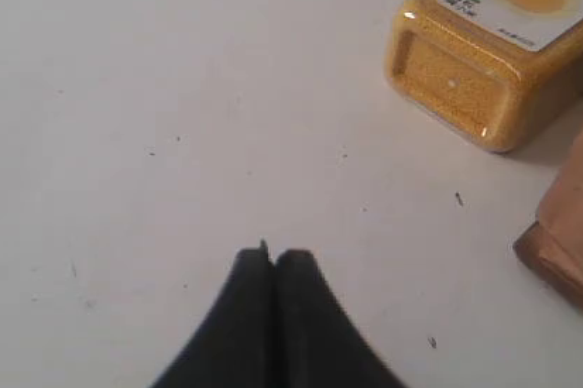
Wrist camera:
**Find the depth of the yellow-grain bottle seen at (x=508, y=31).**
The depth of the yellow-grain bottle seen at (x=508, y=31) is 13 in.

**Left of the end effector or right of it, where's the yellow-grain bottle seen at (x=508, y=31)?**
Relative to the end effector, the yellow-grain bottle seen at (x=508, y=31) falls on the right.

